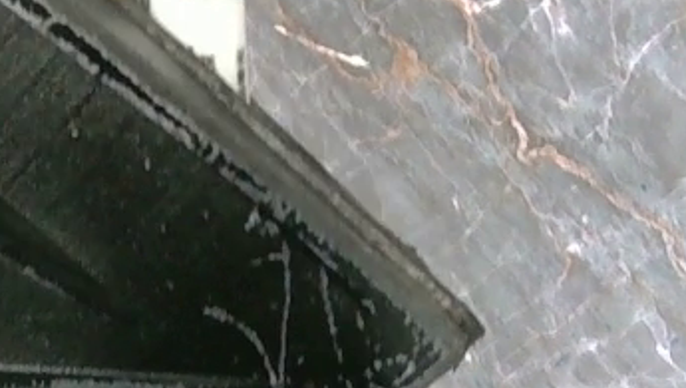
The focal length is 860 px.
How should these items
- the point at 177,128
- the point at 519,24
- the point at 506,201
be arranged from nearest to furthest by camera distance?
the point at 177,128 → the point at 519,24 → the point at 506,201

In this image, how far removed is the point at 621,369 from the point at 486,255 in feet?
0.185

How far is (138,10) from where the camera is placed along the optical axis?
8.7cm

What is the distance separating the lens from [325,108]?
0.294 metres

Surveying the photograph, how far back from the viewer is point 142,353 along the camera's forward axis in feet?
0.300

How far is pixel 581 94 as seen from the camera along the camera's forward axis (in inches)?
10.27

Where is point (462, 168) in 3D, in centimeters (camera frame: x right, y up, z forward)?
(3.7, 0.8, 28.4)

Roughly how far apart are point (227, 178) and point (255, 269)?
0.035 ft

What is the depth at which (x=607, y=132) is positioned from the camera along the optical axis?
0.862 feet

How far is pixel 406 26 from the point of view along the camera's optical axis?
10.68 inches

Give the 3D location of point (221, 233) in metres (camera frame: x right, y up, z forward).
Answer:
(-0.013, -0.004, 0.088)

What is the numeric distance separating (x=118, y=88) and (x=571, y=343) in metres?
0.243

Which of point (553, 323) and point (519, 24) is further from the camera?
point (553, 323)

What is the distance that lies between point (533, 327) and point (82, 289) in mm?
232

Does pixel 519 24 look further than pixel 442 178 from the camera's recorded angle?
No

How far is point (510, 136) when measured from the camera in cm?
27.4

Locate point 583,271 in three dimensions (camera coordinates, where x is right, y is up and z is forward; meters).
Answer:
(0.075, -0.025, 0.284)

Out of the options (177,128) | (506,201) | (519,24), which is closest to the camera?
(177,128)

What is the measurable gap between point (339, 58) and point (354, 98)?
14mm

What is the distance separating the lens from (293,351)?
9.3cm

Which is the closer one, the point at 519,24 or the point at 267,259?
the point at 267,259

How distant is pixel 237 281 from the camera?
0.090 metres
